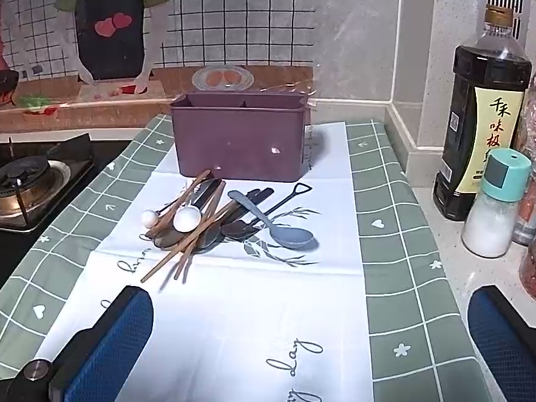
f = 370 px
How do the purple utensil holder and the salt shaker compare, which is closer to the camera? Going with the salt shaker.
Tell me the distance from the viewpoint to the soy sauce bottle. Estimated at 36.1 centimetres.
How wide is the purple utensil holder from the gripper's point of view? Roughly 18.4 centimetres.
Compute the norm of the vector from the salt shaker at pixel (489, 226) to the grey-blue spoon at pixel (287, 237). That's roughly 22.6 centimetres.
